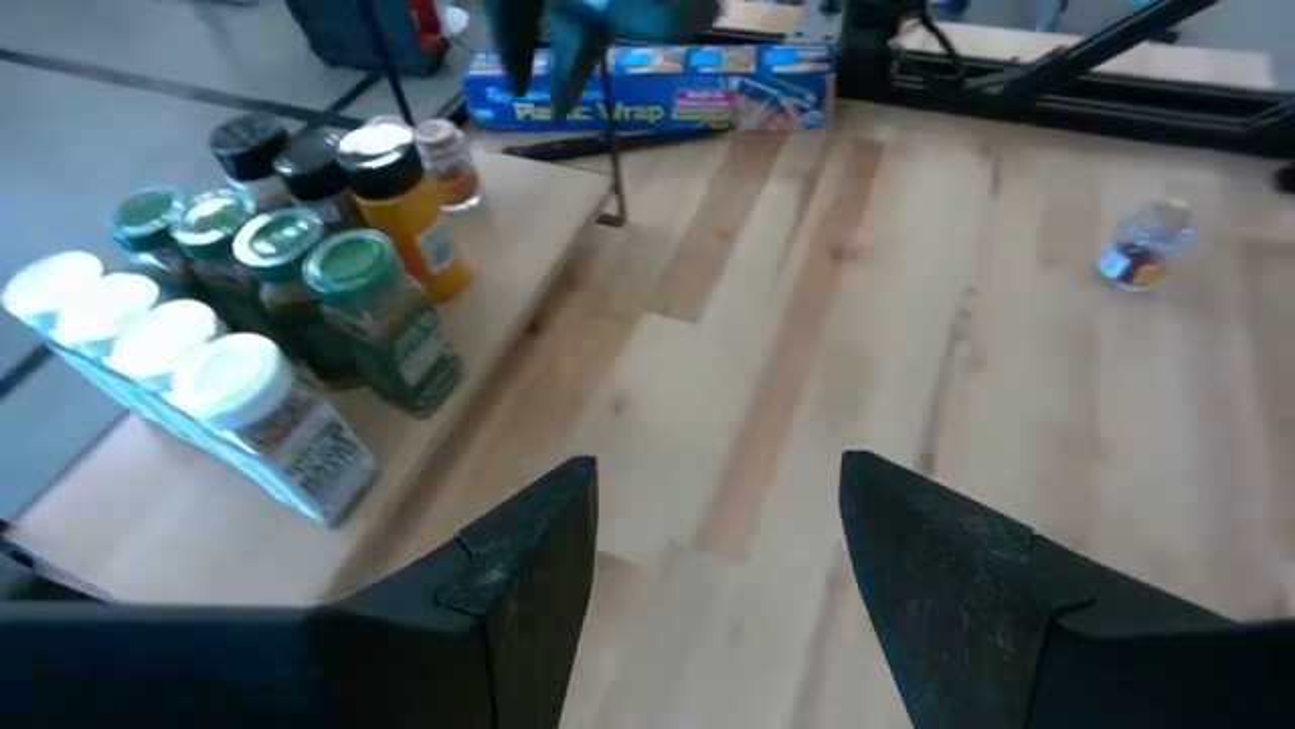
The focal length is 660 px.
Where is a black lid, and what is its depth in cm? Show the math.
Position in the image: (249, 140)
Opposite edges: (218, 163), (285, 130)
Apparent span = sqrt((285 - 218)^2 + (163 - 130)^2) = 75 px
Actual span ≈ 4.3 cm
Distance from the camera = focal length * actual span / apparent span = 660 * 4.3 / 75 = 37.8 cm
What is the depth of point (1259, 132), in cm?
53.3
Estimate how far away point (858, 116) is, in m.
0.62
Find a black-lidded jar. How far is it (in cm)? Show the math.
Position in the image: (308, 169)
Opposite edges: (290, 190), (345, 176)
Apparent span = sqrt((345 - 290)^2 + (190 - 176)^2) = 57 px
Actual span ≈ 3.2 cm
Distance from the camera = focal length * actual span / apparent span = 660 * 3.2 / 57 = 37.1 cm
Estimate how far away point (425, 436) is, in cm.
38.4
